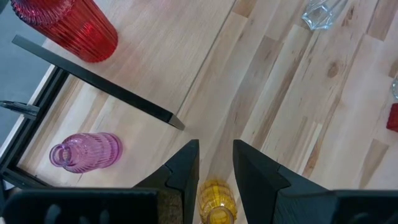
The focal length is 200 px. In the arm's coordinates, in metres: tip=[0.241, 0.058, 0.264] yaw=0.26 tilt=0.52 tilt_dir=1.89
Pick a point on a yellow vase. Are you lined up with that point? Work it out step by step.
Yellow vase: at (217, 202)
Spot straight below the gripper: (211, 148)
Gap right in the image ≈ 0.006 m
Gap up in the image ≈ -0.075 m
Image right, in the arm's axes = (cos(yaw), sin(yaw)) = (cos(0.26), sin(0.26)) = (0.966, 0.257)
Image up, in the arm's axes = (-sin(yaw), cos(yaw)) = (-0.257, 0.966)
Move = gap right × image right + gap up × image up = 0.006 × (0.966, 0.257) + (-0.075) × (-0.257, 0.966) = (0.025, -0.071) m
Goal = tip + move = (0.241, 0.058) + (0.025, -0.071) = (0.266, -0.013) m
Distance to move = √(0.025² + (-0.071)²) = 0.075 m
Lined up (within 0.02 m)? 0.075 ≥ 0.02, so no
